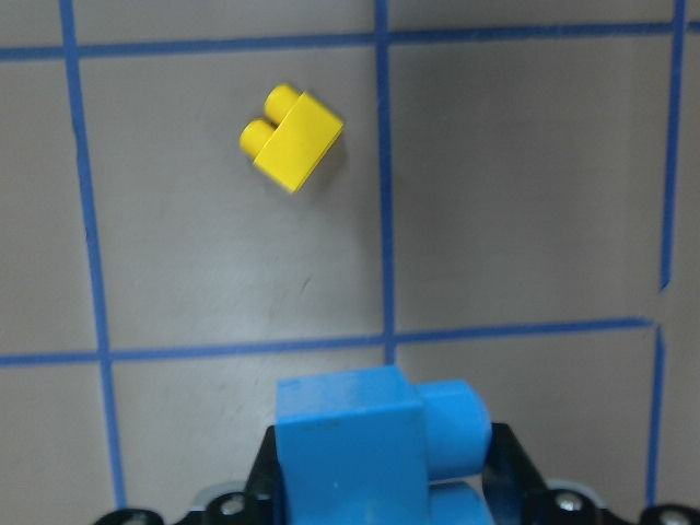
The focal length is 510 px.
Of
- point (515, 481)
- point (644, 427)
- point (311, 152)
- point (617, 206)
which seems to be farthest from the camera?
point (644, 427)

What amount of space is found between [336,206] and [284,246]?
54 mm

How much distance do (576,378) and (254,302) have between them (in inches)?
11.51

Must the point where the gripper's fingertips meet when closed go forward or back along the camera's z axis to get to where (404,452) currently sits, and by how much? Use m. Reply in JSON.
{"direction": "back", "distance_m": 0.032}

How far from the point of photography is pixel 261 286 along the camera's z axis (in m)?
0.425

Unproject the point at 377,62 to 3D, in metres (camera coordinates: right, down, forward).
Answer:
(0.020, -0.160, 0.402)

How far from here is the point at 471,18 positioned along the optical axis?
400 mm

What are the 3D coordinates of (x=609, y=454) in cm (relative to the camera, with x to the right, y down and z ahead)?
(23.6, 17.5, 46.5)

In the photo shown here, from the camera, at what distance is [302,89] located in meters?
0.402

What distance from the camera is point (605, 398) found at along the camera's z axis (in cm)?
45.6

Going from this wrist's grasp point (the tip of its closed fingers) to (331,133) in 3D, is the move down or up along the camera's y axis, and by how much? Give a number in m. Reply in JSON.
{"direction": "up", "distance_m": 0.155}

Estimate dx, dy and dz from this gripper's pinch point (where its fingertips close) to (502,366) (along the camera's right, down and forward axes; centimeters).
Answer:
(11.9, 3.3, 28.7)

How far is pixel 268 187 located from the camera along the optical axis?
1.354 ft

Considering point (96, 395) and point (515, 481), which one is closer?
point (515, 481)

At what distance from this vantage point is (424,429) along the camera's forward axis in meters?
0.135

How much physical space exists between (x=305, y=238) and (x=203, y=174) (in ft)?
0.316

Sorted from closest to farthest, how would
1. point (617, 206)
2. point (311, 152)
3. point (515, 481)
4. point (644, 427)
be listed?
point (515, 481) → point (311, 152) → point (617, 206) → point (644, 427)

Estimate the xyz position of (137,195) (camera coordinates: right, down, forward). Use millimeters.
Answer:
(-174, -56, 408)

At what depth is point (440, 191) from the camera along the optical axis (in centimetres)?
42.1

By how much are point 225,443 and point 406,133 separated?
0.307 meters

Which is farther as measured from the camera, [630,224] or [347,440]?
[630,224]

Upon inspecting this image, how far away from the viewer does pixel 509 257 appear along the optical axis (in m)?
0.432

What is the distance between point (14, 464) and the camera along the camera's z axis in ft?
1.441

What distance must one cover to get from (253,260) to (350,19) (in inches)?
8.14

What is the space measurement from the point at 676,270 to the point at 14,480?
60.7 cm

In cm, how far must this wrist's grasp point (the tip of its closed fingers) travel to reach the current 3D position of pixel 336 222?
27.7
